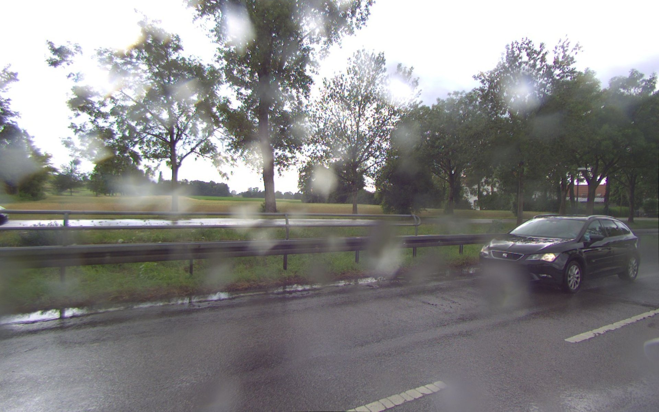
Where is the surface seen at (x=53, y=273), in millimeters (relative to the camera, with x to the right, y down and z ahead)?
(-5131, 1140, 6215)

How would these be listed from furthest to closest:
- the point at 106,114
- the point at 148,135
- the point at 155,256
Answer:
the point at 148,135, the point at 106,114, the point at 155,256

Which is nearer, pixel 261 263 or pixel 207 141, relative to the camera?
pixel 261 263

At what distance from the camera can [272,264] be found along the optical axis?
305 inches

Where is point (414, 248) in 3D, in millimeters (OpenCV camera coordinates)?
(2756, 1288, 11329)

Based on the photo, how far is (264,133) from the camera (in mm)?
24666

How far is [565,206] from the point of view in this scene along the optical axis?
6463cm

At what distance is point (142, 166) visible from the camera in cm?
2237

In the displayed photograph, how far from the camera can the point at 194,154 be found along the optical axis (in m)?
21.1

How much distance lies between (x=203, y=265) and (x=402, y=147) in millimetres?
29397

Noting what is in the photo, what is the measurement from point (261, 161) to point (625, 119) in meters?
35.9

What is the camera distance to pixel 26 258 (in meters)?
5.17

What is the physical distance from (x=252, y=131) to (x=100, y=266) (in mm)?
19850

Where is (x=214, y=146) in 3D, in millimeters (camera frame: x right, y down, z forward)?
(-7574, -3801, 21718)

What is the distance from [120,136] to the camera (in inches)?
747

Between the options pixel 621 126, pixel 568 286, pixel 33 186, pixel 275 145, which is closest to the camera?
pixel 568 286

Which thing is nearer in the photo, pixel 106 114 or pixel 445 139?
pixel 106 114

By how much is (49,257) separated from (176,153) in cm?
2024

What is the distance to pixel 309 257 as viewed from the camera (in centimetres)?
853

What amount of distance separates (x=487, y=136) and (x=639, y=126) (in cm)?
1810

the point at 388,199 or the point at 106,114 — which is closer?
the point at 106,114

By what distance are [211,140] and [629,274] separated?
67.0 feet

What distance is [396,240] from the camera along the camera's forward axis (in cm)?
888
